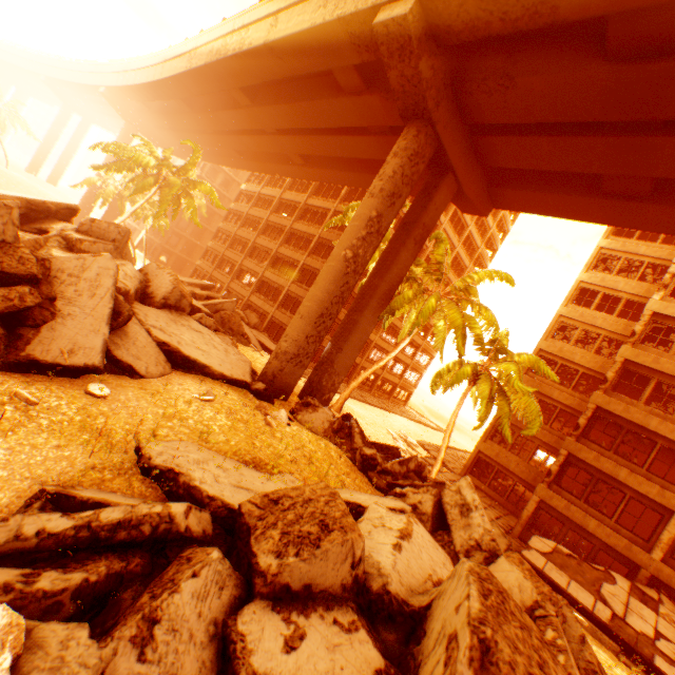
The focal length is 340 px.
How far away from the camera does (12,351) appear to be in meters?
6.73

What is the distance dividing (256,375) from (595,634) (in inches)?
643

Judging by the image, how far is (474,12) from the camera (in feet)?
35.4

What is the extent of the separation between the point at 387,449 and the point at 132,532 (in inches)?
426

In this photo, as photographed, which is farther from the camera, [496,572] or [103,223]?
[103,223]

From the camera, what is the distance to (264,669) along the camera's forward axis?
3.13m

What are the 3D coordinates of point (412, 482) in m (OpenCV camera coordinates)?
(2.29, 4.40, 10.24)

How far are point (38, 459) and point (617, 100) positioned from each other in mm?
17509

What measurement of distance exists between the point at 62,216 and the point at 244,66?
46.9 feet

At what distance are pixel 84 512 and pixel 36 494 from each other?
2.74ft

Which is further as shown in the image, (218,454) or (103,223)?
(103,223)

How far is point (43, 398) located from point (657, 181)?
69.1 feet

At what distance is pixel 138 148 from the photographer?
27062 millimetres

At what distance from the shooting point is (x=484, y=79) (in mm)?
12922

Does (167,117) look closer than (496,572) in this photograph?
No

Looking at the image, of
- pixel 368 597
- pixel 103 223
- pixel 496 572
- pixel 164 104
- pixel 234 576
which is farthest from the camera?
pixel 164 104

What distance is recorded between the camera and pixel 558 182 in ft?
53.3

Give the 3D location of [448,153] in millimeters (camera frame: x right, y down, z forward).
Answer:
(5092, -8423, 15445)

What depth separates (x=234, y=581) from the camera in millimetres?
3760

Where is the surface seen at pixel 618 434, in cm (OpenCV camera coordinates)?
(1490, 512, 1789)

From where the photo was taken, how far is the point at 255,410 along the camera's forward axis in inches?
433

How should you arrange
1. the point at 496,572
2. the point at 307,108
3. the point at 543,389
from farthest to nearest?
the point at 543,389 → the point at 307,108 → the point at 496,572

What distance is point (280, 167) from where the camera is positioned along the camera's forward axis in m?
32.9
